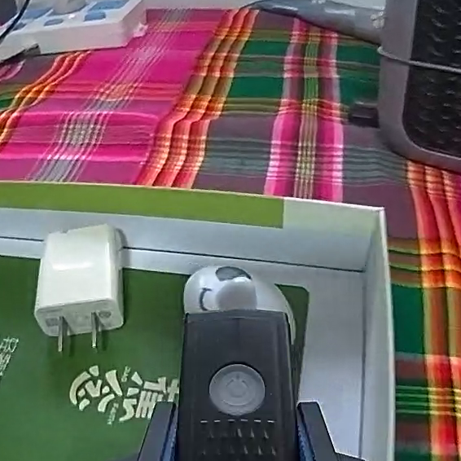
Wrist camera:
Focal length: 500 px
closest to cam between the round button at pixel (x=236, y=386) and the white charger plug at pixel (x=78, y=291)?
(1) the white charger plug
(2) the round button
2
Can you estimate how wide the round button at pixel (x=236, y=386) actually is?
13 mm
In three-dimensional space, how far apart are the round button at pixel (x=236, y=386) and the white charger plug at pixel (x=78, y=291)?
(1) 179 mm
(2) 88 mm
2
